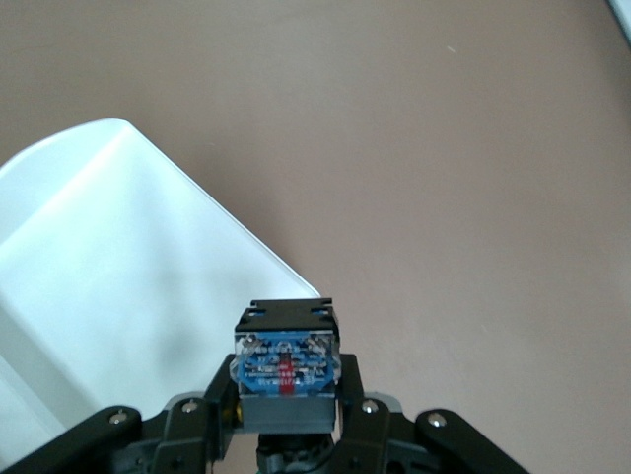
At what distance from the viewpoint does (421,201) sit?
1.381ft

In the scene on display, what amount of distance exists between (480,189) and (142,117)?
1.317 ft

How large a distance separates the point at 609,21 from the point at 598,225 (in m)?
0.254

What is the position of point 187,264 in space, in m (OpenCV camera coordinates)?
(-0.120, 0.024, 0.351)

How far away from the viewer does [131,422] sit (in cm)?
10.8

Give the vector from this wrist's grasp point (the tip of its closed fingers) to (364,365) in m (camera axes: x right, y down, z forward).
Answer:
(0.058, 0.071, 0.228)

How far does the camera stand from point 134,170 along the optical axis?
0.362 m

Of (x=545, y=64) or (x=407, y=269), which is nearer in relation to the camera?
(x=407, y=269)

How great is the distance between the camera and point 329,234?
0.418 meters

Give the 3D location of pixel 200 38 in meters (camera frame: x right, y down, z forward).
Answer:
(-0.146, -0.249, 0.470)

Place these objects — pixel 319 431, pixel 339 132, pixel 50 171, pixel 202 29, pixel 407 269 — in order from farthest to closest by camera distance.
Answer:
pixel 202 29 → pixel 339 132 → pixel 407 269 → pixel 50 171 → pixel 319 431

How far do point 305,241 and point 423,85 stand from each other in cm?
23.2

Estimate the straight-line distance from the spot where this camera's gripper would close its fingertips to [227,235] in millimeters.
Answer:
205

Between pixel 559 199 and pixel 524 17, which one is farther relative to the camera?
pixel 524 17

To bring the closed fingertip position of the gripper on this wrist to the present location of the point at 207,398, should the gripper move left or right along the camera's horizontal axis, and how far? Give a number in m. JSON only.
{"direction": "left", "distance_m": 0.025}

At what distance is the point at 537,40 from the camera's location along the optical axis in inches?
17.85

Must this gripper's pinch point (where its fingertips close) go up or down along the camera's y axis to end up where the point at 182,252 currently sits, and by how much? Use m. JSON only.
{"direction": "up", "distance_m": 0.047}

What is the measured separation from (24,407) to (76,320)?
0.260ft

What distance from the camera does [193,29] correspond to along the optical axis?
47.3 cm

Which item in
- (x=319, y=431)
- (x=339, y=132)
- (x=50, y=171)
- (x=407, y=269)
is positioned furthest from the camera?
(x=339, y=132)

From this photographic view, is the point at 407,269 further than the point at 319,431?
Yes

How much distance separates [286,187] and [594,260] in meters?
0.340

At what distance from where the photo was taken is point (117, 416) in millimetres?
110

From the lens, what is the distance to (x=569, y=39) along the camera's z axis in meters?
0.452

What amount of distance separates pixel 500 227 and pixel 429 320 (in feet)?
0.420

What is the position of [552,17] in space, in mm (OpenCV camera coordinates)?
(285, -268, 458)

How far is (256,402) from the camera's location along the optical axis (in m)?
0.126
